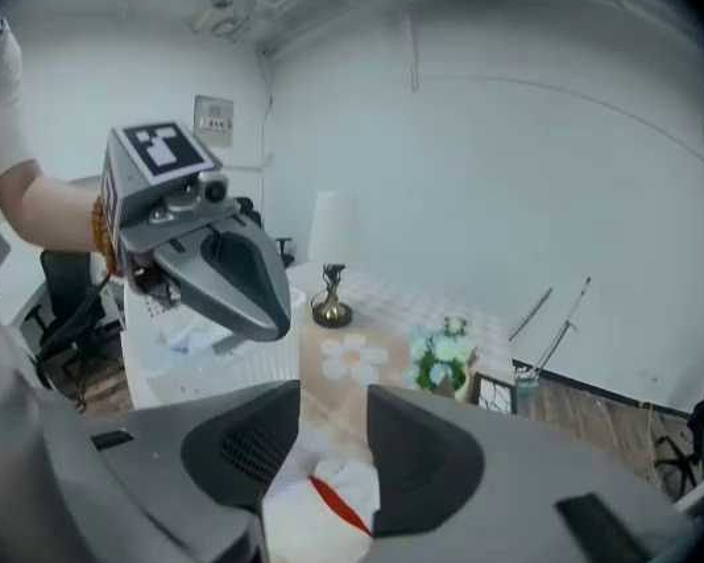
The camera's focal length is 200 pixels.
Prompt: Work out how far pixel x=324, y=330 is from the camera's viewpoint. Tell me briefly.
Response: Estimated at 0.580 m.

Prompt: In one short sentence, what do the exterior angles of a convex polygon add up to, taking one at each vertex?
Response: They always add up to 360 degrees.

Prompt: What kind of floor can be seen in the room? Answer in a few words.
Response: Brown wood-look floor

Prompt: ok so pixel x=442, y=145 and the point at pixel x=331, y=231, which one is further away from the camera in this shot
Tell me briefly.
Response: That's pixel x=442, y=145.

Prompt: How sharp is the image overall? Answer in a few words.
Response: Somewhat soft and blurry

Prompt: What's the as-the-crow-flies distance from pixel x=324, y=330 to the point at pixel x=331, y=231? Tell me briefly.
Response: Around 0.289 m, point to point.

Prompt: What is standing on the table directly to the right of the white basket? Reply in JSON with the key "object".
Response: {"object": "table lamp with a white shade"}

